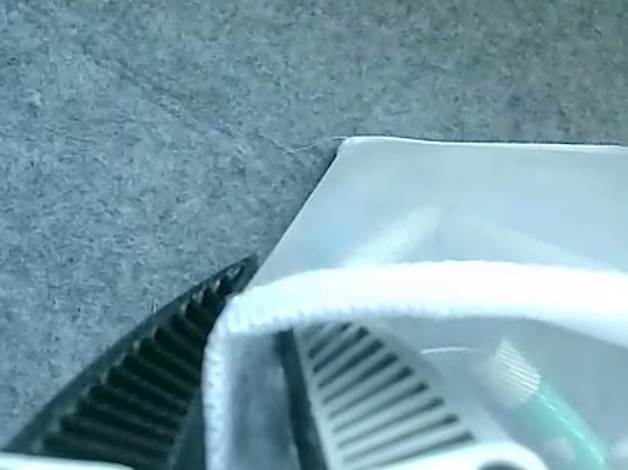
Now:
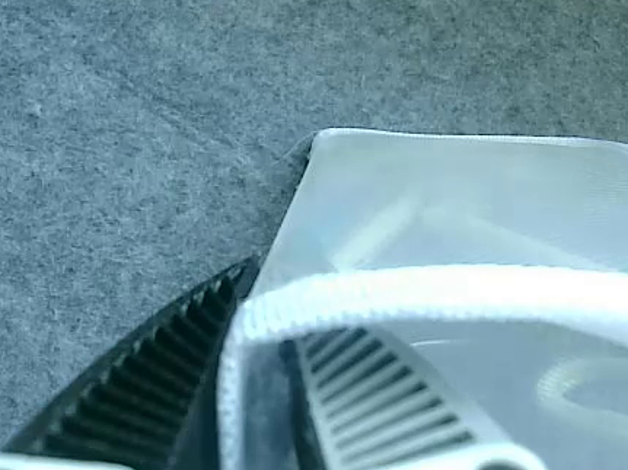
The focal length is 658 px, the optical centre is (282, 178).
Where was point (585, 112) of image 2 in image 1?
[586, 102]
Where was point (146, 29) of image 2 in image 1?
[146, 19]
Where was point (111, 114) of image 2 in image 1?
[111, 103]
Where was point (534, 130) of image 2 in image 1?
[534, 119]
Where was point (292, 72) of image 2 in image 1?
[292, 61]
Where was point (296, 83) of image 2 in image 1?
[296, 73]
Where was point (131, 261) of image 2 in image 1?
[132, 250]
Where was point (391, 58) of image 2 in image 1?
[391, 48]
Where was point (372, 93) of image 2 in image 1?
[373, 83]
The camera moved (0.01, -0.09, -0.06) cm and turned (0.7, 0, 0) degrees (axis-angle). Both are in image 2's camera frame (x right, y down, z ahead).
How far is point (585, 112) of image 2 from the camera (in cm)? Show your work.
Same point in image 1: (586, 102)
Lens distortion: small
Corrected for the turn = (586, 102) rotated by (-0.7, 0, 0) degrees = (586, 110)
Shift in y = 110 - 112 = -2 px, too small to triangulate
Estimated depth ≈ 32.1 cm
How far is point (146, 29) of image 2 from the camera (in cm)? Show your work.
Same point in image 1: (146, 19)
Lens distortion: small
Corrected for the turn = (146, 19) rotated by (-0.7, 0, 0) degrees = (146, 27)
Shift in y = 27 - 29 = -2 px, too small to triangulate
Estimated depth ≈ 30.1 cm
